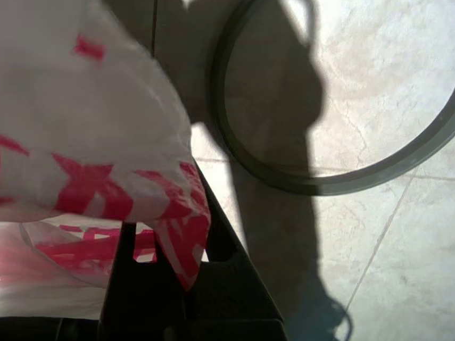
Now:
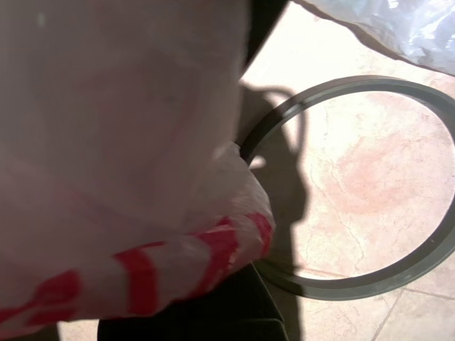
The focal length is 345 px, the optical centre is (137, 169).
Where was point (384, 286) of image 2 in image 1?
[388, 174]
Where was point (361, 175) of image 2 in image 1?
[355, 55]
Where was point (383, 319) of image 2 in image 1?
[392, 211]
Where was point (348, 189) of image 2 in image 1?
[342, 73]
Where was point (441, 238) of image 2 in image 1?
[451, 114]
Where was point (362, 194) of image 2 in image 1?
[358, 77]
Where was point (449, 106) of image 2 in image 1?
out of view
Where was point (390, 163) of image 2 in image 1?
[387, 35]
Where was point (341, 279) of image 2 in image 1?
[344, 173]
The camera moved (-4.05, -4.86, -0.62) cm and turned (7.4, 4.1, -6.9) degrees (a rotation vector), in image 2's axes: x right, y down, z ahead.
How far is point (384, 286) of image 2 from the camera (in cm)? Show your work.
Same point in image 1: (388, 174)
Lens distortion: small
Without the rotation = (388, 174) rotated by (-7.4, -4.1, 6.9) degrees = (351, 245)
Shift in y = 245 - 286 = -41 px
Pixels from centre = 245 - 169 = 76 px
Depth = (focal length · move down - pixels from centre · move ahead) / shift = (345 · (-4.86) - 76 · (-0.62)) / (-41) = (-1676.7 - (-47.12)) / (-41) = -1629.58 / (-41) = 39.7 cm
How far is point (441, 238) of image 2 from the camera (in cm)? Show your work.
Same point in image 1: (451, 114)
Lens distortion: too large to triangulate
Depth by eye ≈ 37.6 cm
